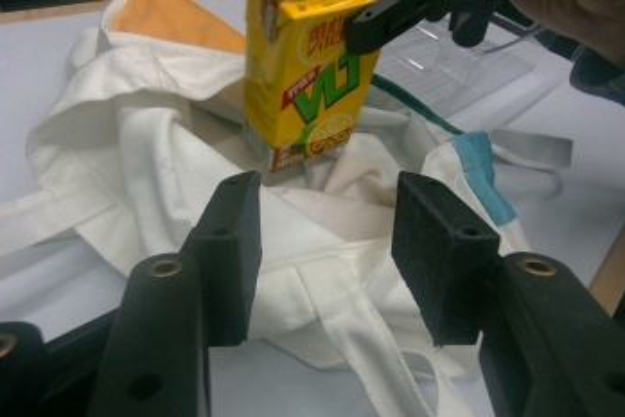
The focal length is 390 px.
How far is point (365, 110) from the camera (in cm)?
30.8
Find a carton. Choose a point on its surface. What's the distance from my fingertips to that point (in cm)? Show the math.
Where the fingertips would meet: at (320, 198), depth ≈ 10.8 cm
Carton: at (304, 81), depth ≈ 20.9 cm
Forward = object depth − fingertip depth = 20.9 − 10.8 = 10.1 cm
Right of the fingertips ≈ -0.4 cm
Down from the fingertips ≈ -6.7 cm
Distance = √(forward² + right² + down²) = √(10.1² + (-0.4)² + (-6.7)²) = 12.1 cm
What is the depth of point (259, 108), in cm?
23.0
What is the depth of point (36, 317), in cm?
20.1
